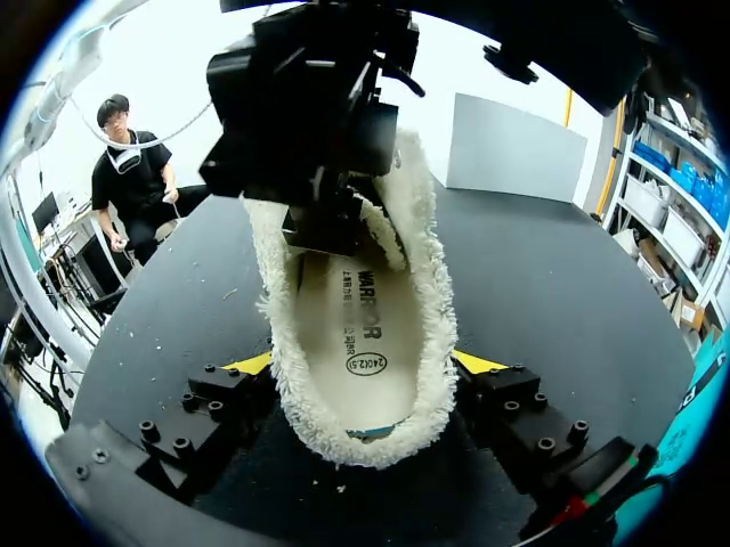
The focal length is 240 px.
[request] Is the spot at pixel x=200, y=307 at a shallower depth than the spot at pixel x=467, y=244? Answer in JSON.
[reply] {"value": true}
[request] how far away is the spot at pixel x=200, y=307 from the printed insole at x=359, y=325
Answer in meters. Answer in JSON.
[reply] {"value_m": 0.127}
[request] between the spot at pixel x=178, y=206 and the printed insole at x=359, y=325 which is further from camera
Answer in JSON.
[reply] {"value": "spot at pixel x=178, y=206"}
